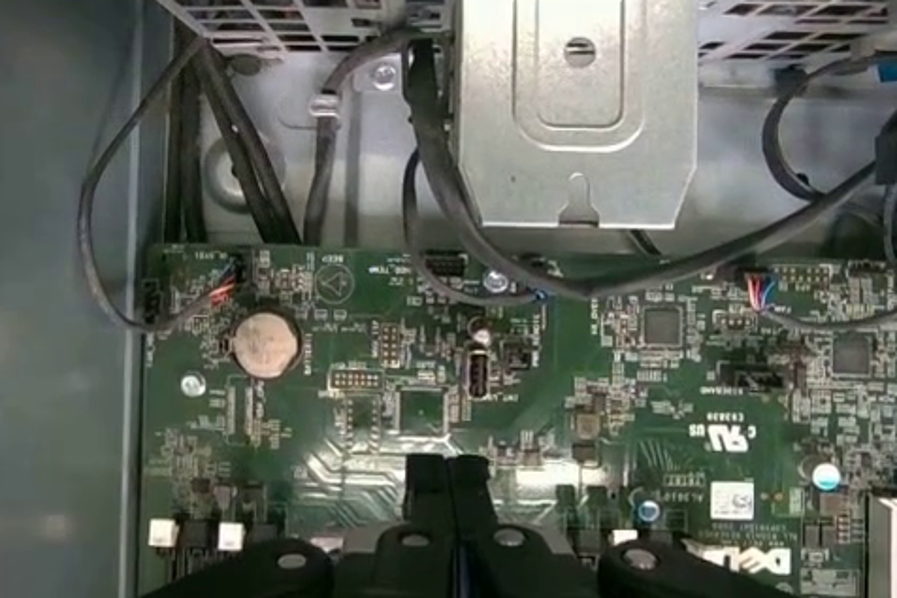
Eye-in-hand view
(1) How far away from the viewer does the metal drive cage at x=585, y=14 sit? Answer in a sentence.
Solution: The scene depth at the metal drive cage at x=585, y=14 is 15.2 centimetres.
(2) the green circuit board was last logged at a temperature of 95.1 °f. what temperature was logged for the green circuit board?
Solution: the green circuit board was logged at 95.1 °f.
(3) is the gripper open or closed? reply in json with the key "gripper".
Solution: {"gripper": "closed"}
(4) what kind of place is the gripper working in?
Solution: it's inside an open metal computer or server chassis, over a green circuit board.
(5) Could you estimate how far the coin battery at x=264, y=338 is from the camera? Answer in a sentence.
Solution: The picture puts the coin battery at x=264, y=338 at a depth of 22.9 centimetres.
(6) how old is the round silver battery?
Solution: can't tell from the photo
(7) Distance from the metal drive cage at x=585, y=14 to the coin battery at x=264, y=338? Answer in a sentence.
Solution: Taking depth into account, the coin battery at x=264, y=338 and the metal drive cage at x=585, y=14 are 13.6 centimetres apart.
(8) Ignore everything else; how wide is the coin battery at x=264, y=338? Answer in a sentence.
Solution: The span of the coin battery at x=264, y=338 from edge to edge is 2.2 centimetres.
